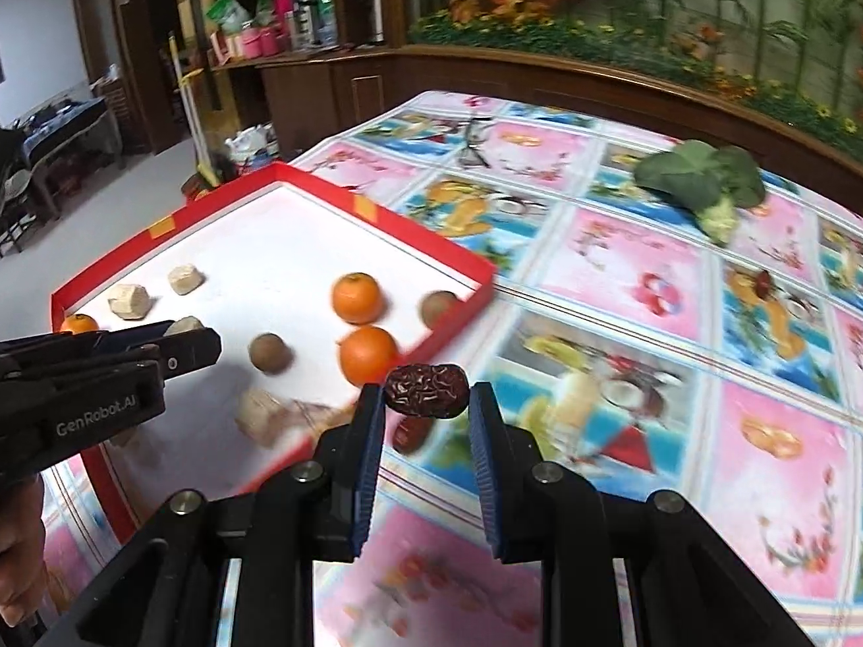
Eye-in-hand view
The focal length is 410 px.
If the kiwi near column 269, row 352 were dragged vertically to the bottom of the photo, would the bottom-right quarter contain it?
no
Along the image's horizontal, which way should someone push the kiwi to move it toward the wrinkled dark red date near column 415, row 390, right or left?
right
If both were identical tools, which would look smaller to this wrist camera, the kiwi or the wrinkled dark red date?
the kiwi
